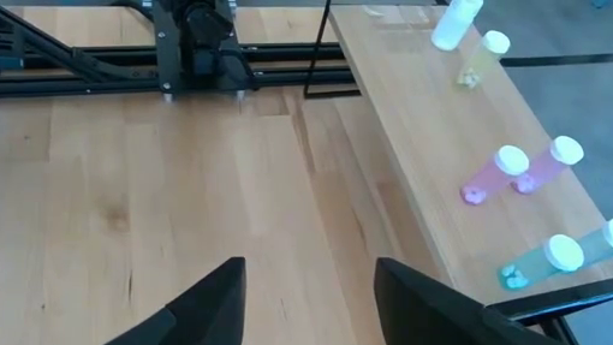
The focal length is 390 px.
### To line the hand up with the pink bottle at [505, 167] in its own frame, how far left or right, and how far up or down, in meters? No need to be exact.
right: 0.18 m, down: 0.02 m

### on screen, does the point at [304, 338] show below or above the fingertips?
below

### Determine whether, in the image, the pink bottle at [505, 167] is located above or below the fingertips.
above

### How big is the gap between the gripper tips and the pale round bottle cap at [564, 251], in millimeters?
approx. 274 mm

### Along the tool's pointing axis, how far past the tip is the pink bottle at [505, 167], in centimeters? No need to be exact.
approx. 22 cm

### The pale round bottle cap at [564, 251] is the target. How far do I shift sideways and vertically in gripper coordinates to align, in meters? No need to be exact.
right: 0.21 m, down: 0.07 m

